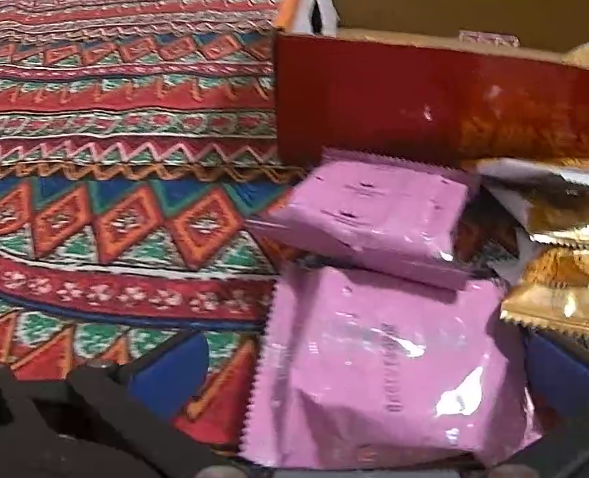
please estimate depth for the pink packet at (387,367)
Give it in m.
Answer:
About 0.140 metres.
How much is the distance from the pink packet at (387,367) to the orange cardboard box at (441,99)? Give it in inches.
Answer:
About 5.2 inches.
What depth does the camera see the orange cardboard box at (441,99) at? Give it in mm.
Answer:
About 217 millimetres.
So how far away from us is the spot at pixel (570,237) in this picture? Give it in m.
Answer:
About 0.165 metres.
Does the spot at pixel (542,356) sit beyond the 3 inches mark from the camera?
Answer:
Yes.
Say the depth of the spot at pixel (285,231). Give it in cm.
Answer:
About 17.6 centimetres.
